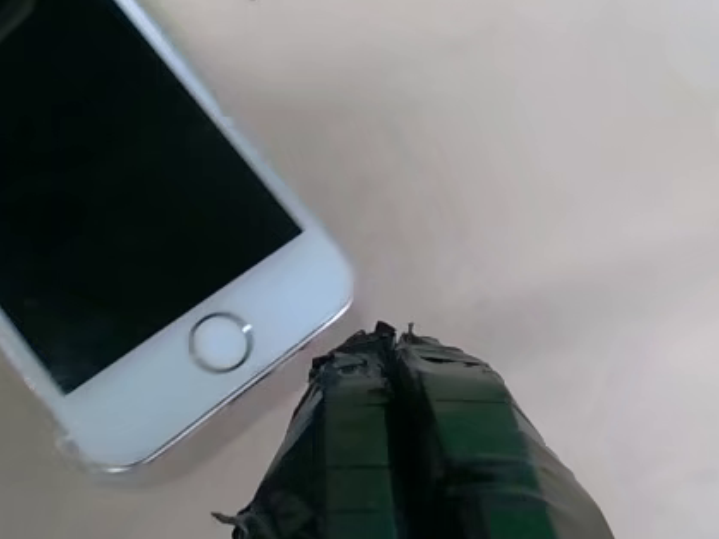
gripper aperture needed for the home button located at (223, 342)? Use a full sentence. The home button located at (223, 342) is approximately 1.1 cm in width.
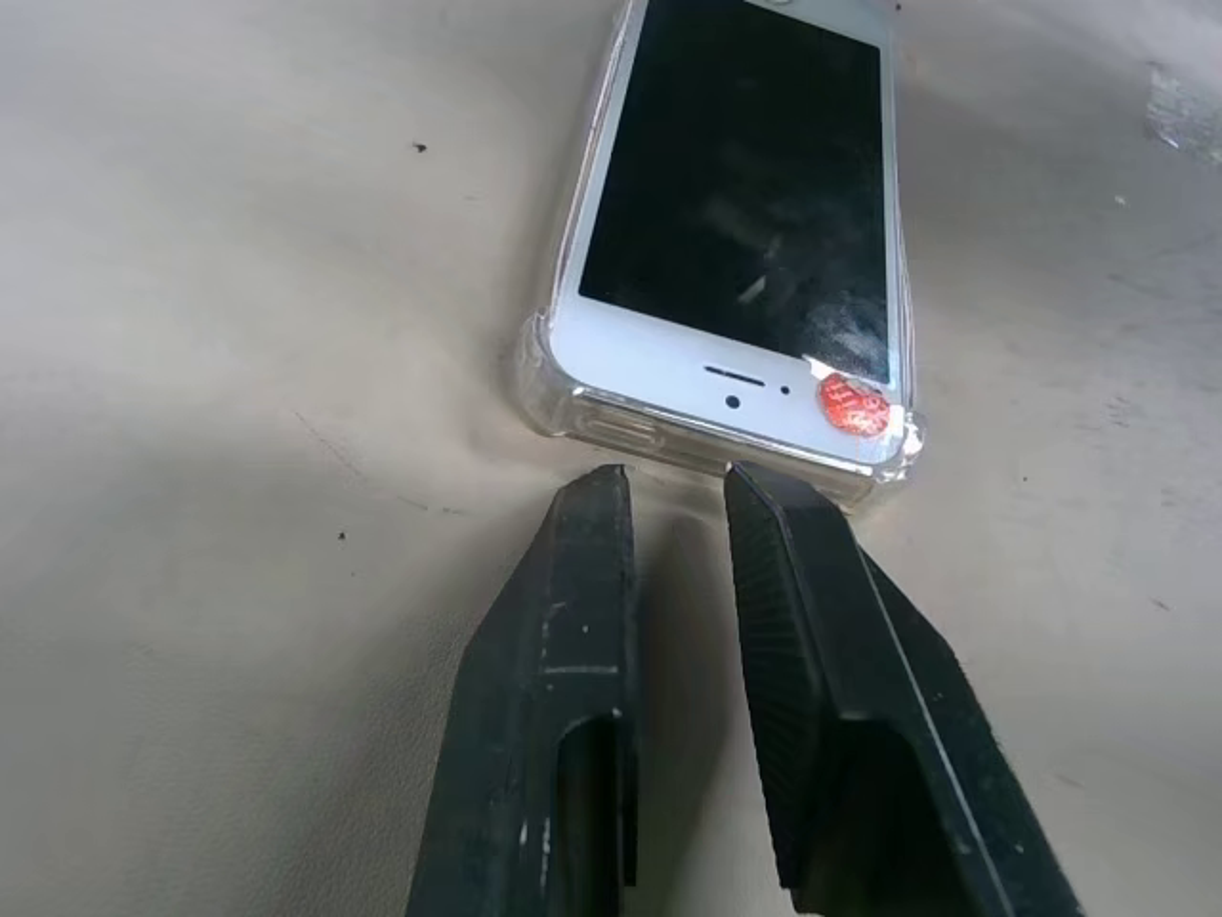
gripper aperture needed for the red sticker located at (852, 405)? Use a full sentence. The red sticker located at (852, 405) is approximately 1.1 cm in width.
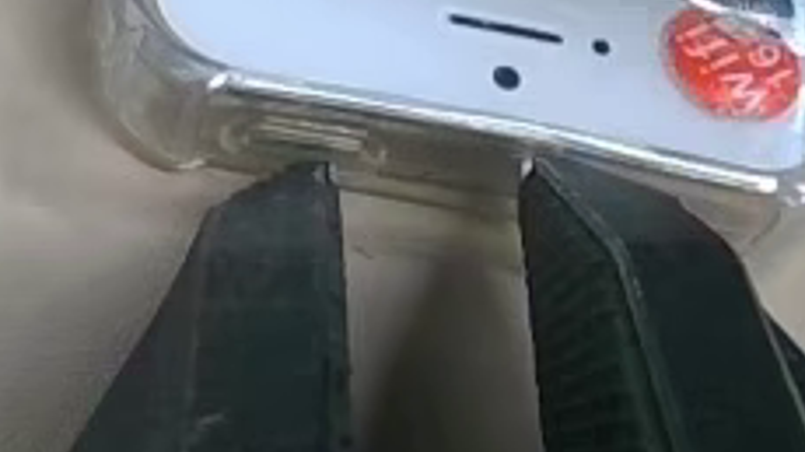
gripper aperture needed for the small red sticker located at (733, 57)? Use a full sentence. The small red sticker located at (733, 57) is approximately 1.1 cm in width.
